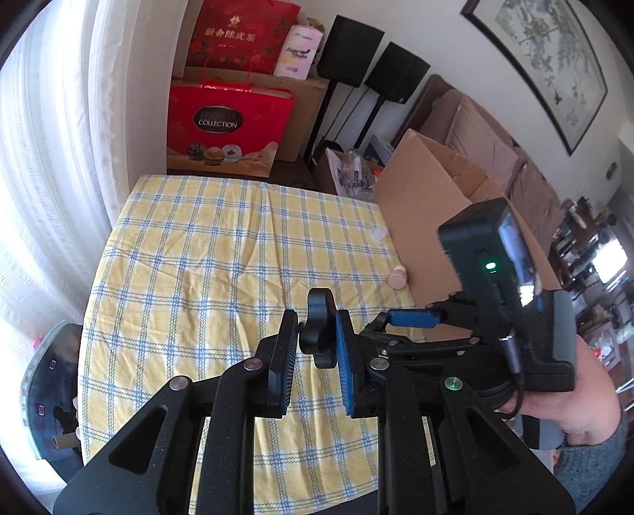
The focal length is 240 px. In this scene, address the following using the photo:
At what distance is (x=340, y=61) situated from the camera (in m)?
0.557

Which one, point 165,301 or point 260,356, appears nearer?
point 260,356

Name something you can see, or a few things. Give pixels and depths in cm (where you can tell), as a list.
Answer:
- black star knob (319, 329): 11.1 cm
- cardboard box (428, 206): 29.6 cm
- counter (206, 254): 24.5 cm
- wooden-capped stopper (397, 278): 30.2 cm
- clear cap (377, 235)

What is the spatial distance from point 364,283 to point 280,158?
557 mm

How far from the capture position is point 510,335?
8.8 centimetres

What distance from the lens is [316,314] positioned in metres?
0.116

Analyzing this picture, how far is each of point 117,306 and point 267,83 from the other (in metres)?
0.575

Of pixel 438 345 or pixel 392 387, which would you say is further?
pixel 438 345

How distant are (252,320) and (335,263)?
12.8 centimetres

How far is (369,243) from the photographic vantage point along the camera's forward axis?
1.146ft

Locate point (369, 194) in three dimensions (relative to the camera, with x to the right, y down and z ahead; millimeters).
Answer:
(149, -169, 650)

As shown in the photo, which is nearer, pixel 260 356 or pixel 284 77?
pixel 260 356

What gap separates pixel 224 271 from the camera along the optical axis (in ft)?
0.792

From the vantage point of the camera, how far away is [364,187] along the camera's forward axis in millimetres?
678

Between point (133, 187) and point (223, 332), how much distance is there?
10.06 inches

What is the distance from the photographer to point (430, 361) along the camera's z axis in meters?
0.125

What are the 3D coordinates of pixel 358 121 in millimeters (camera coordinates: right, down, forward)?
(190, -596, 961)

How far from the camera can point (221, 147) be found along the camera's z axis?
532 millimetres
